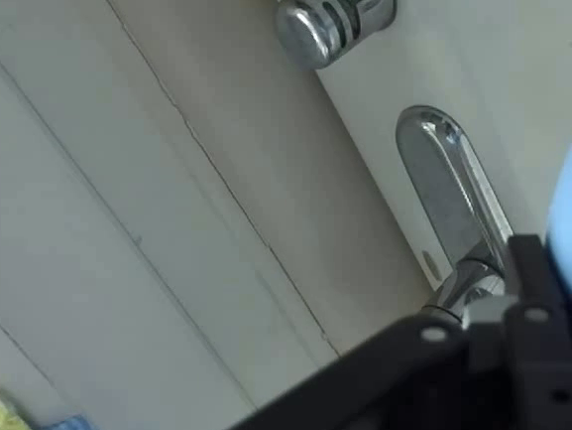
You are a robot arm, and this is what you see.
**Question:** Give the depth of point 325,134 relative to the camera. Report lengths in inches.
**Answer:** about 20.5 in

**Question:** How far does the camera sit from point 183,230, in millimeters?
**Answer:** about 490 mm

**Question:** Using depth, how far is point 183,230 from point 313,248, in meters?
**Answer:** about 0.100 m

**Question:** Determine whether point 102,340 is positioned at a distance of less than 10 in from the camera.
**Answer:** no

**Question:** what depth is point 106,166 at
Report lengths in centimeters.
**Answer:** about 45.5 cm

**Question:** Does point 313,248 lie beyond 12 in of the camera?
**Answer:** yes

